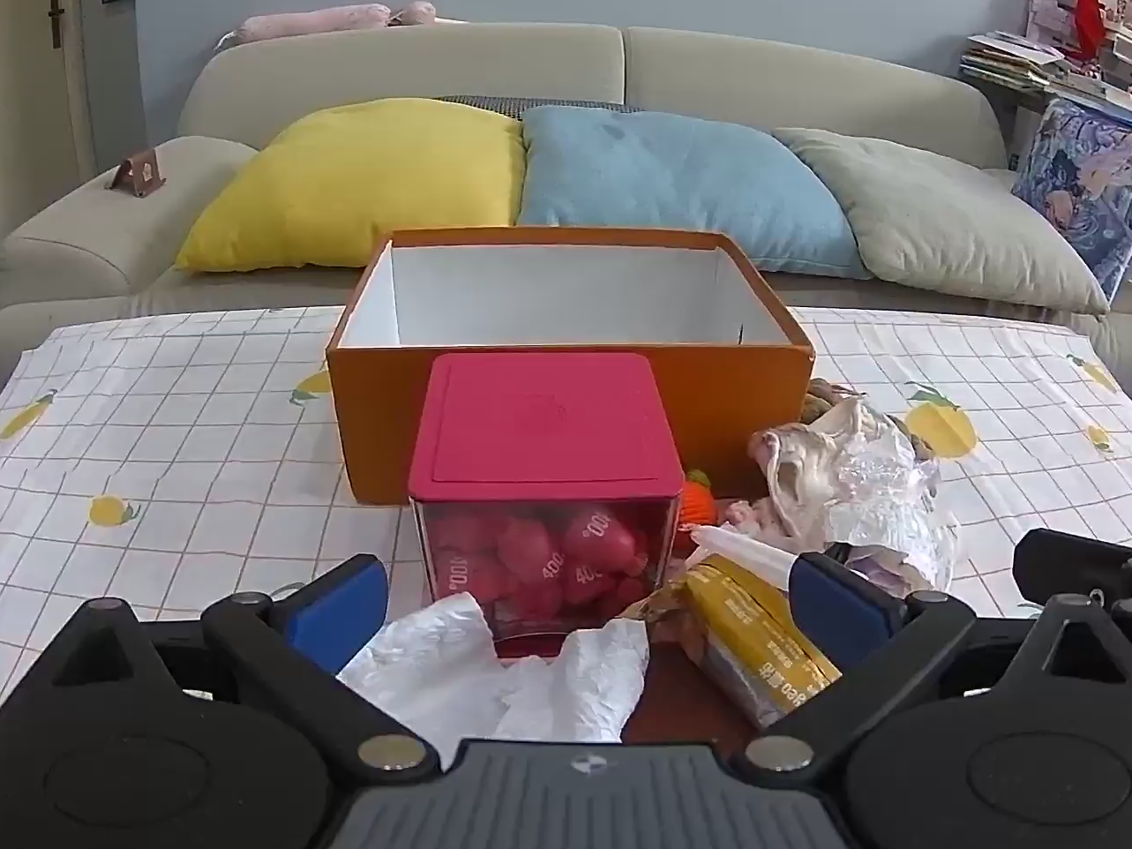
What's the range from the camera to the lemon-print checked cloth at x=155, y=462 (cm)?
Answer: roughly 42.8 cm
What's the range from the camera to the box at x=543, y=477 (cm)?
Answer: roughly 27.3 cm
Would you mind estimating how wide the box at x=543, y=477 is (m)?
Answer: roughly 0.111 m
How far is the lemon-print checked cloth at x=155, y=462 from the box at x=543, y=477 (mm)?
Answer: roughly 350 mm
